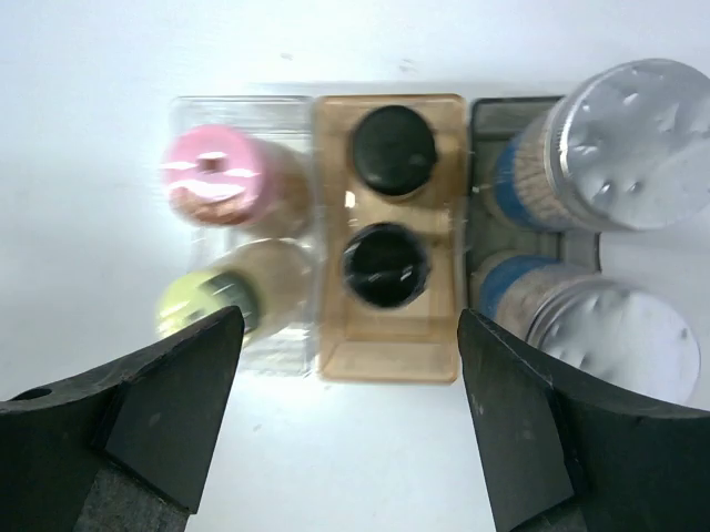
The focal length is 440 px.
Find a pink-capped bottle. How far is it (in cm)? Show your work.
Position in the image: (227, 177)
Opposite edges: (227, 224), (248, 137)
Apparent size = sqrt((248 - 227)**2 + (224 - 137)**2) = 89 px
Actual size ~ 4.1 cm
Depth = focal length * actual size / apparent size = 440 * 4.1 / 89 = 20.3 cm
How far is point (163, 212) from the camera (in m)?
0.313
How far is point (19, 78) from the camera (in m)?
0.312
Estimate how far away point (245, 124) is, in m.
0.302
